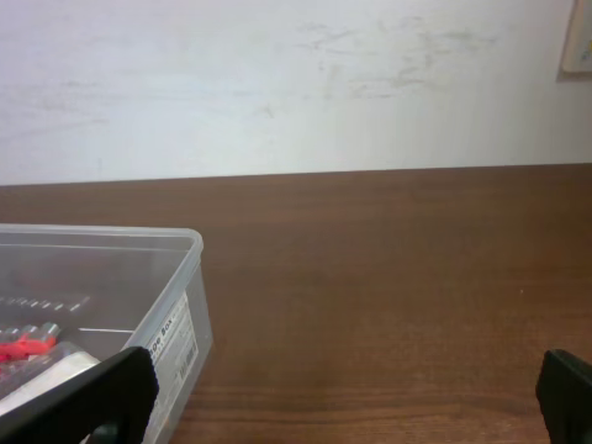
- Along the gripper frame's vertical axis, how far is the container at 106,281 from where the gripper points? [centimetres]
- Move the gripper 10.1 cm down.
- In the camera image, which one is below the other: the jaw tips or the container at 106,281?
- The jaw tips appear below the container at 106,281 in the camera image.
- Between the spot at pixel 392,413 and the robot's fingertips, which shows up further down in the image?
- In the image, the spot at pixel 392,413 appears further down.
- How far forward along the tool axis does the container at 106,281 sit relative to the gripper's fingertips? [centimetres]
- Looks like 19.0 cm.
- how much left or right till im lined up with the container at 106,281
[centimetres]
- I'd say 18.6 cm left.
